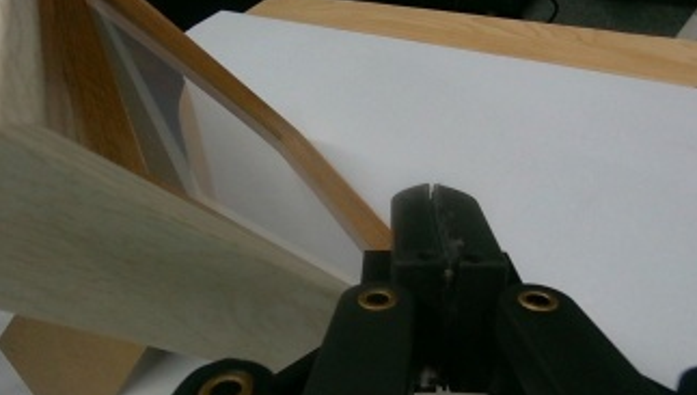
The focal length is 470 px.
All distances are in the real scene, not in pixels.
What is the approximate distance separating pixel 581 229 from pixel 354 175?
0.148 m

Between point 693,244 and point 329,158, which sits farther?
point 329,158

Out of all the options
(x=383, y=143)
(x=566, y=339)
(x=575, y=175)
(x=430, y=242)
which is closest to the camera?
(x=566, y=339)

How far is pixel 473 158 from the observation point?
30.5 centimetres

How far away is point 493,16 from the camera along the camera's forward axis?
156.2cm

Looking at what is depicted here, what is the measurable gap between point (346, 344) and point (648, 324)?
7.70 inches

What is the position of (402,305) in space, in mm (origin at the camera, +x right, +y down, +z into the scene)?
(8, 16, 71)

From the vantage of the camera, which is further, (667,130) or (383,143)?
(383,143)

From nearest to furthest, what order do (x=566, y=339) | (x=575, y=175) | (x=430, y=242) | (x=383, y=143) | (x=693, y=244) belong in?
1. (x=566, y=339)
2. (x=430, y=242)
3. (x=693, y=244)
4. (x=575, y=175)
5. (x=383, y=143)

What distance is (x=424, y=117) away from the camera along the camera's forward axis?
0.350 meters

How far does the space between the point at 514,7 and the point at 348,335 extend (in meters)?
1.741

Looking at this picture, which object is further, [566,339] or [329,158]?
[329,158]

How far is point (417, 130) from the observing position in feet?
1.117

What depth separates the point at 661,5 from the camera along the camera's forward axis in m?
1.490

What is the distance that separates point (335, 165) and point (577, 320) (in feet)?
0.911

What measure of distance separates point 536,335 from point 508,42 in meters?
0.424

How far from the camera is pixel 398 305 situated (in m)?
0.071

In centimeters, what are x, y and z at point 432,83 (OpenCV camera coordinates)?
(6.9, -9.3, 37.9)

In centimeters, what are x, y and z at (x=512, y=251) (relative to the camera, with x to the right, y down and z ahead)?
(8.8, 2.9, 24.6)

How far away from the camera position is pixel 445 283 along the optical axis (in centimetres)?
8.0

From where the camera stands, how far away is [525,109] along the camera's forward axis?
0.327 m

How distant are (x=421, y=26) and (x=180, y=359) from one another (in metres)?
0.394

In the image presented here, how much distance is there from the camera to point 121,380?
9.41 inches
